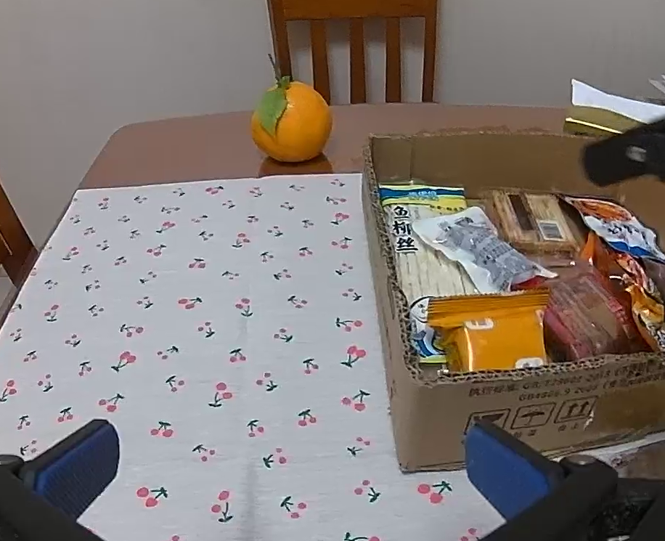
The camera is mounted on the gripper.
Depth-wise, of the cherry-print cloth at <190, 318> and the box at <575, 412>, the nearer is the box.
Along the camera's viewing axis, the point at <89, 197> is 495 mm out.
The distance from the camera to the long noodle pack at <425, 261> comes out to 352 mm.
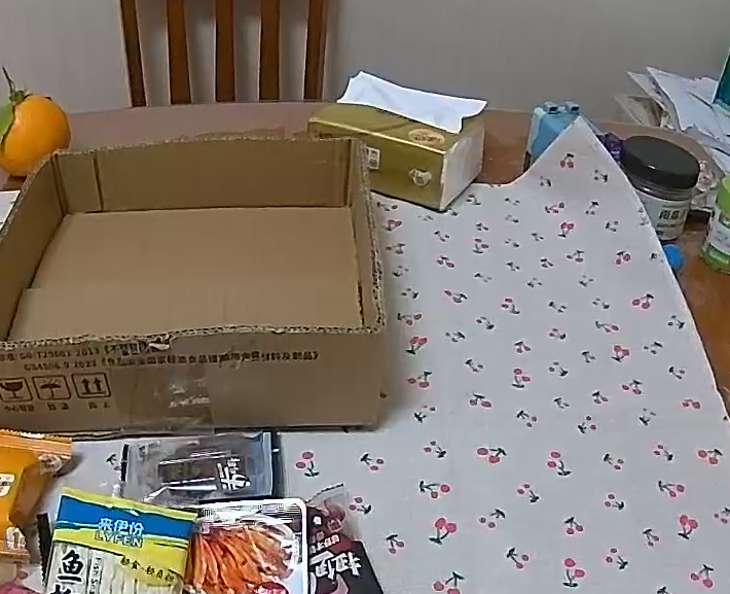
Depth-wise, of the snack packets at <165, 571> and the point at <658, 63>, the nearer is the snack packets at <165, 571>.
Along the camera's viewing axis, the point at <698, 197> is 716 mm out.
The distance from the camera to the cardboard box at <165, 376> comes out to 409 mm.
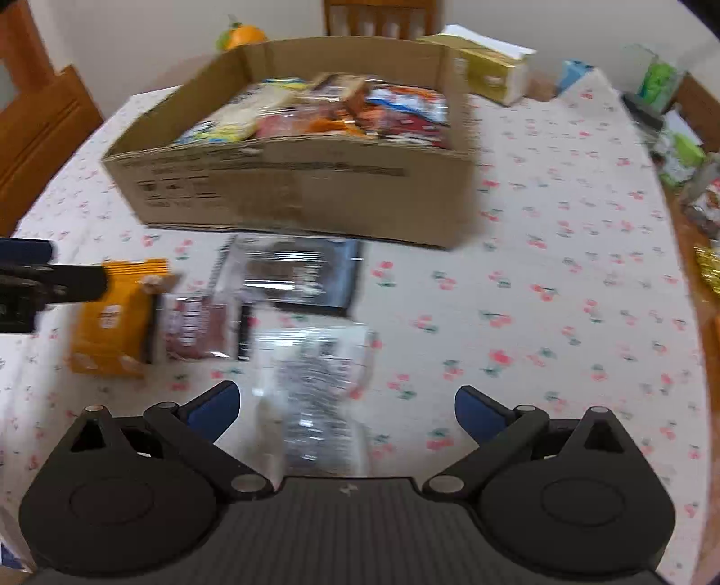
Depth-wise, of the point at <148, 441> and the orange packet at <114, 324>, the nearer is the point at <148, 441>.
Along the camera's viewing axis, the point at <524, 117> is 307 mm out.
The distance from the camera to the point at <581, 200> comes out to 238 mm.
